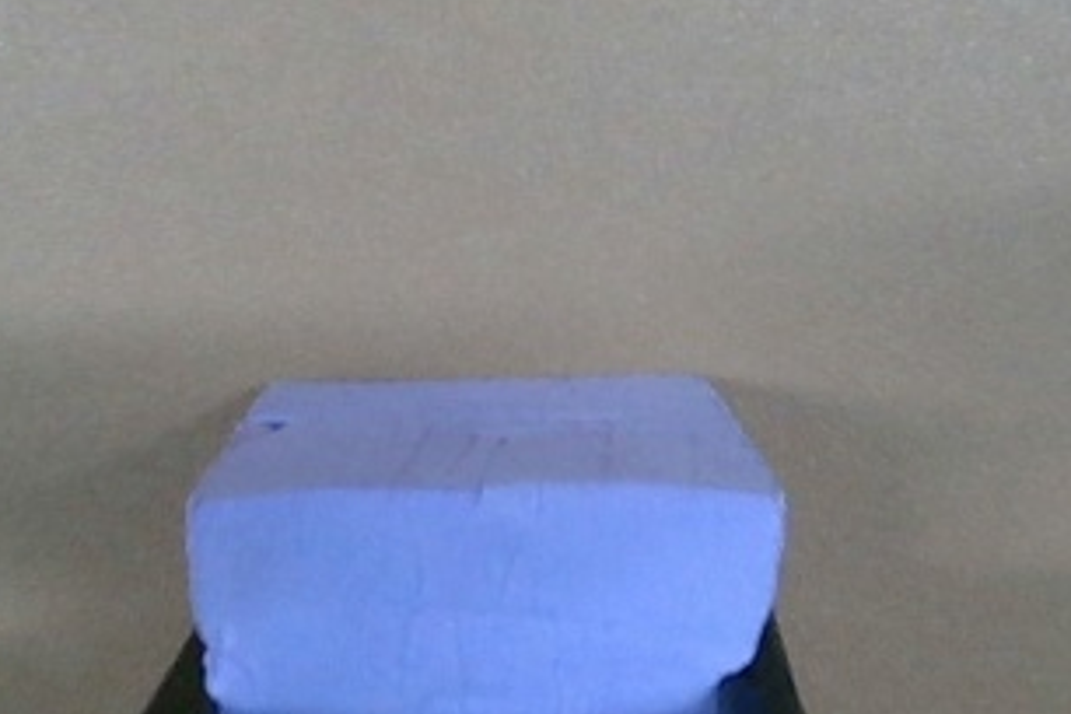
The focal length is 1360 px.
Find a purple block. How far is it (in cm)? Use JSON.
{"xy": [481, 593], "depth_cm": 13.5}
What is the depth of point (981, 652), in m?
0.193
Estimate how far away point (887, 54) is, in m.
0.191
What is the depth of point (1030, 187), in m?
0.191
